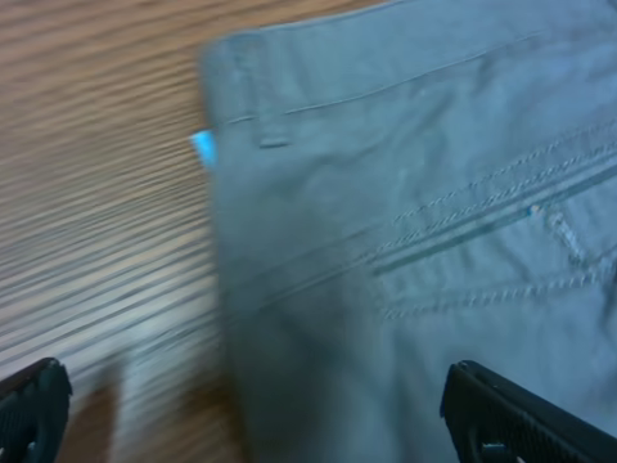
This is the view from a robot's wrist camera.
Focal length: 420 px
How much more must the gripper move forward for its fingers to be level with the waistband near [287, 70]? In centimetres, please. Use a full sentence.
The approach-axis offset between the TCP and the waistband near [287, 70] is 11.6 cm.
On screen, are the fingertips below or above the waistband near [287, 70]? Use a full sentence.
In the picture, the fingertips are below the waistband near [287, 70].
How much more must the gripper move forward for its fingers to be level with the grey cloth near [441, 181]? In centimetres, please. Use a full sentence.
The approach-axis offset between the TCP and the grey cloth near [441, 181] is 9.0 cm.
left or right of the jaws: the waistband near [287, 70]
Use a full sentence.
From the hand's current position, the waistband near [287, 70] is to the right.
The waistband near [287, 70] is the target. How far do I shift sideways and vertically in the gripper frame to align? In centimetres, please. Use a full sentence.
Aligning the claw with the waistband near [287, 70] in the gripper's own frame takes 1.2 cm to the right and 5.9 cm up.
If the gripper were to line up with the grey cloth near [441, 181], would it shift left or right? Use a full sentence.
Measured against the claw, the grey cloth near [441, 181] lies right.
